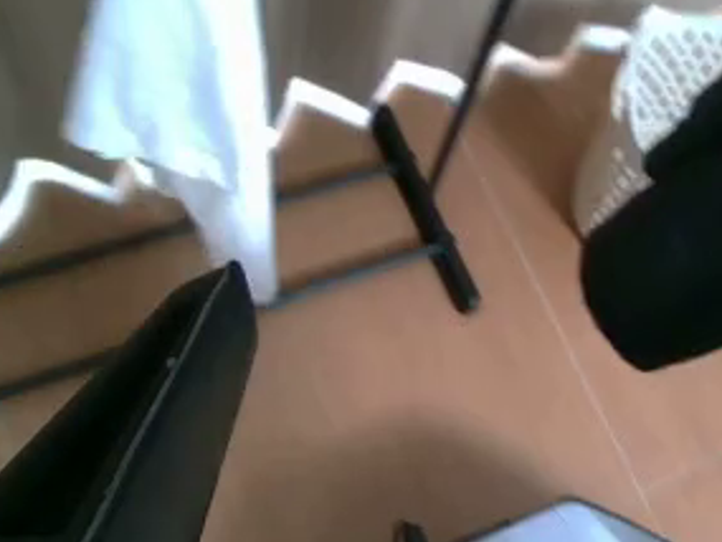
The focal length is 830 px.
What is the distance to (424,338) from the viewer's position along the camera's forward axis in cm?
135.1

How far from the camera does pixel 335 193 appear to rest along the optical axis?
1432 millimetres

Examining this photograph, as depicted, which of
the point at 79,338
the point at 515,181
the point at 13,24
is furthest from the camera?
the point at 515,181

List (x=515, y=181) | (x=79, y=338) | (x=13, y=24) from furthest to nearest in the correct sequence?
1. (x=515, y=181)
2. (x=79, y=338)
3. (x=13, y=24)

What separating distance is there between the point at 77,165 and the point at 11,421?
384mm

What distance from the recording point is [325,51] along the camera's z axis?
138.7cm

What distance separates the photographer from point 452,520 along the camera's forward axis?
1.239 meters

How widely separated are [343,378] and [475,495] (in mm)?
273

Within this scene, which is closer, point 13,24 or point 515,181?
point 13,24

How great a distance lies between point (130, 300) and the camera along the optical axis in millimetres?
1320

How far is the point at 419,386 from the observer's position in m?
1.319

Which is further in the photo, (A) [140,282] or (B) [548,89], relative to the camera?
(B) [548,89]

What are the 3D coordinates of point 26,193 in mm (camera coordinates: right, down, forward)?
(-498, -114, 1367)

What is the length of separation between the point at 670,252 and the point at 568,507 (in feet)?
1.705

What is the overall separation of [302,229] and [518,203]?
384 millimetres

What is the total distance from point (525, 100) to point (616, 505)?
30.32 inches

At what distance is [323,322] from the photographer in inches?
52.87

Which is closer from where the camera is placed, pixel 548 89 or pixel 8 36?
pixel 8 36

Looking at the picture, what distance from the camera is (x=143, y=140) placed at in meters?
0.550

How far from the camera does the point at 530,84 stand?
1.588 m

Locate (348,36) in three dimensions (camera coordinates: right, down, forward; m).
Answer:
(-0.015, -0.362, 1.332)

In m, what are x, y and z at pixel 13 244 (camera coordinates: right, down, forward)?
(-0.506, -0.037, 1.335)

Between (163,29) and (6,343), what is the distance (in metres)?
0.934
